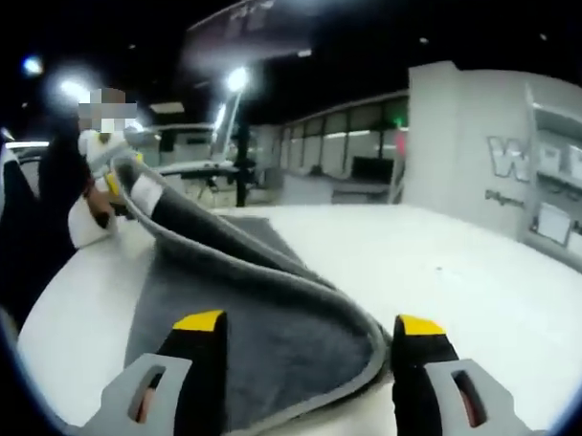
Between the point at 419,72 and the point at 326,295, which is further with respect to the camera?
the point at 419,72

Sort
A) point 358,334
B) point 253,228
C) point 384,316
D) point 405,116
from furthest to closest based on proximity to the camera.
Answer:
point 405,116 > point 253,228 > point 384,316 > point 358,334

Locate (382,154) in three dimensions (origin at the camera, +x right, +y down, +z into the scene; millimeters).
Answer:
(1685, -1203, 3385)

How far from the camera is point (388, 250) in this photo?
1.091ft

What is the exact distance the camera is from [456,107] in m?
1.558

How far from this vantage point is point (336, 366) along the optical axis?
0.097 metres

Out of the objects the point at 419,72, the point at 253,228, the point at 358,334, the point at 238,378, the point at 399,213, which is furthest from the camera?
the point at 419,72

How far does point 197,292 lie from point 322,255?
18.9cm

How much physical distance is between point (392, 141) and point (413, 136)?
1093mm

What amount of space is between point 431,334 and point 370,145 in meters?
4.091

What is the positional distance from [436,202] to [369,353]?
2.601m

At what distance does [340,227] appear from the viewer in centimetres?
45.9

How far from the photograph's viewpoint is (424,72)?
1.740 meters

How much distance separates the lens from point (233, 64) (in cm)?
46.6

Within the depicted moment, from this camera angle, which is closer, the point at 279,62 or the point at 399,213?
the point at 279,62

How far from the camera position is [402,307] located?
17.6cm

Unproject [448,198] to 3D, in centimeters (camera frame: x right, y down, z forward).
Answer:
(187.7, -25.4, 189.4)

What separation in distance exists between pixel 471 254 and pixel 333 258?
1.097 ft

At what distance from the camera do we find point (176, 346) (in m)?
0.065

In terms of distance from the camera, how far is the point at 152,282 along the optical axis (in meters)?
0.171

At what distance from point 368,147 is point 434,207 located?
6.761 feet

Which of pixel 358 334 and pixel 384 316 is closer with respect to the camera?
pixel 358 334

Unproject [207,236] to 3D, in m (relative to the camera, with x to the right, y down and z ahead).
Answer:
(-0.083, 0.018, 0.189)
